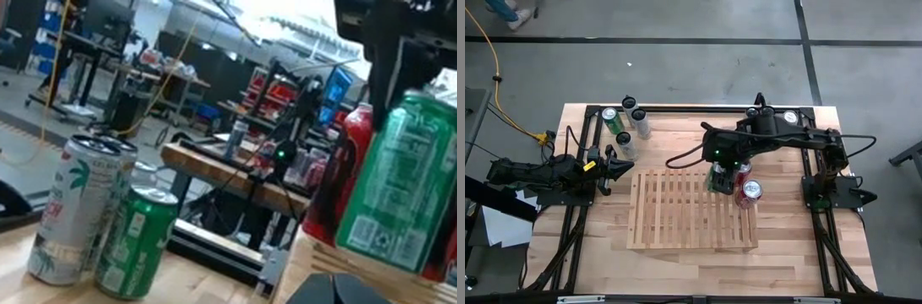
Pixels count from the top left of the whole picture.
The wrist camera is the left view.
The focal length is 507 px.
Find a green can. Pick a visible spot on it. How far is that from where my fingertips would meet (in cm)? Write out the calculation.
Where the fingertips would meet: at (335, 298), depth ≈ 11.0 cm
Green can: at (399, 181), depth ≈ 35.0 cm
Forward = object depth − fingertip depth = 35.0 − 11.0 = 24.0 cm
Right of the fingertips ≈ 6.7 cm
Down from the fingertips ≈ -3.9 cm
Total distance = √(forward² + right² + down²) = √(24.0² + 6.7² + (-3.9)²) = 25.2 cm
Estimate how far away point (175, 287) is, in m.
0.674
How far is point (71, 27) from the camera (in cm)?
521.6
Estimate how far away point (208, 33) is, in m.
5.560
